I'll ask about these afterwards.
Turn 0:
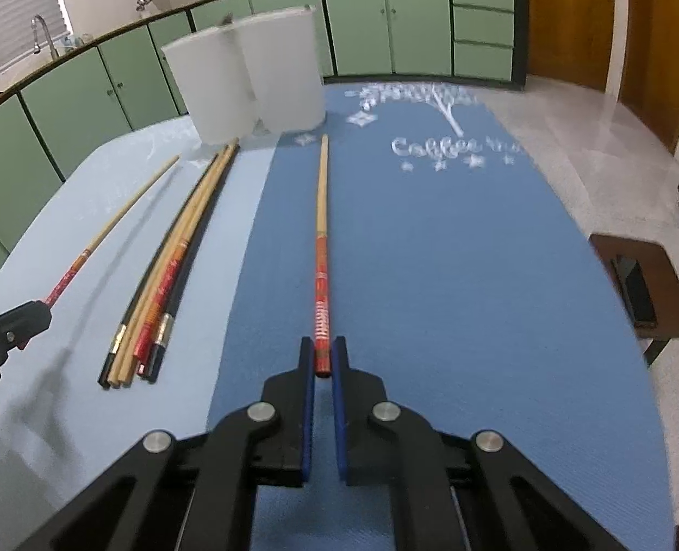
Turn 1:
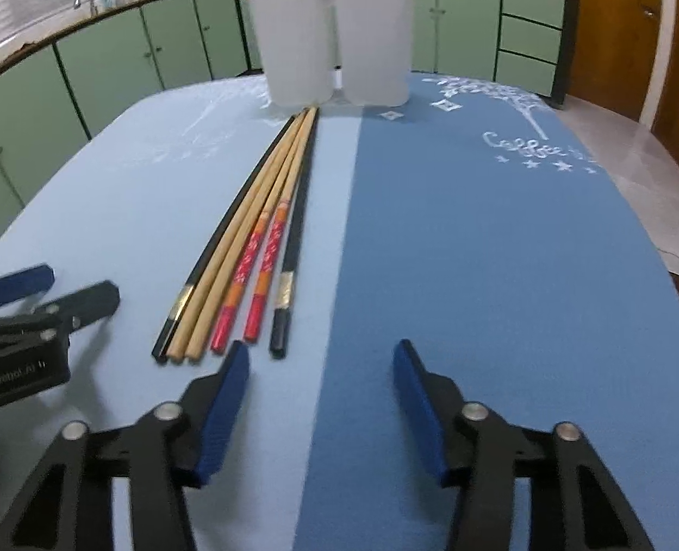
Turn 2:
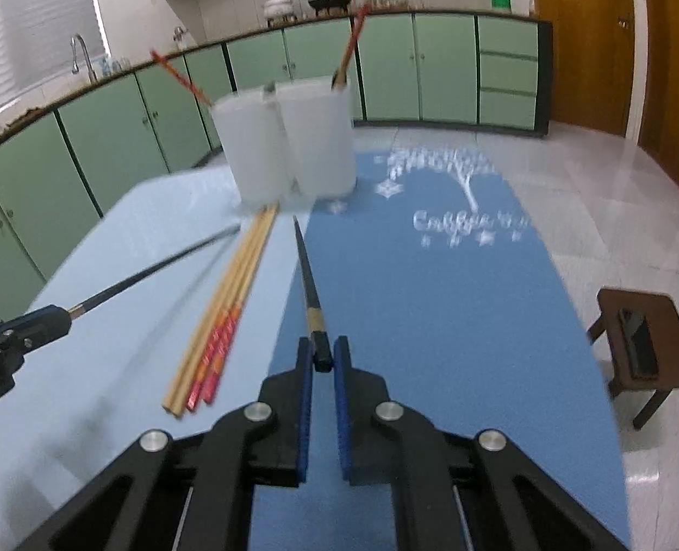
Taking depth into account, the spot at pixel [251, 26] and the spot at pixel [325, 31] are 99.5 cm apart.
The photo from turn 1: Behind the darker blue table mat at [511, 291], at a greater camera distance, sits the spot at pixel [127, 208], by 6.4 cm.
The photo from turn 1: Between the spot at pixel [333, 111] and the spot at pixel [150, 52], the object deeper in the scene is the spot at pixel [150, 52].
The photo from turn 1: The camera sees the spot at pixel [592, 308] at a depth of 13.4 cm.
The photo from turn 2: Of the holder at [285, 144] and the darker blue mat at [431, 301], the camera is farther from the holder.
